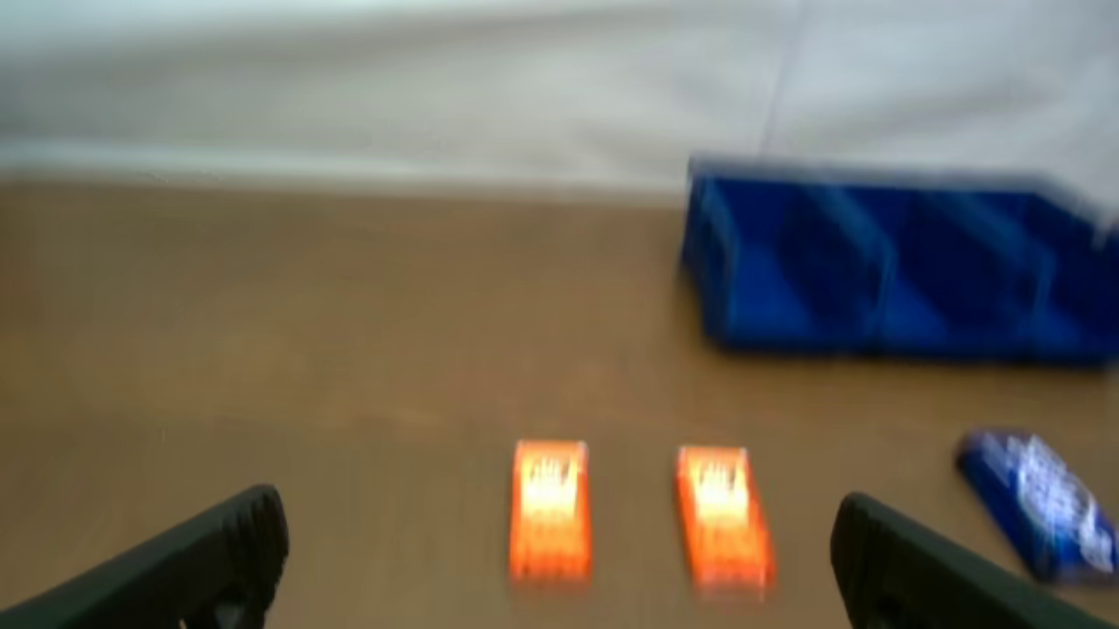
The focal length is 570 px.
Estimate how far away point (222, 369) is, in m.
0.354
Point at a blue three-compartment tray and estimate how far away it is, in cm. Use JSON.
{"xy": [848, 262], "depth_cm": 37.9}
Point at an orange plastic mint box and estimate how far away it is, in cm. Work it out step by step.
Position in the image: (549, 533)
Edges: (513, 510), (588, 510)
Apparent size = 588 - 513 = 75 px
Physical size ≈ 3.5 cm
Distance from the camera = focal length × physical size / apparent size = 570 × 3.5 / 75 = 26.6 cm
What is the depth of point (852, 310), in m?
0.368
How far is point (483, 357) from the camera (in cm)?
37.6
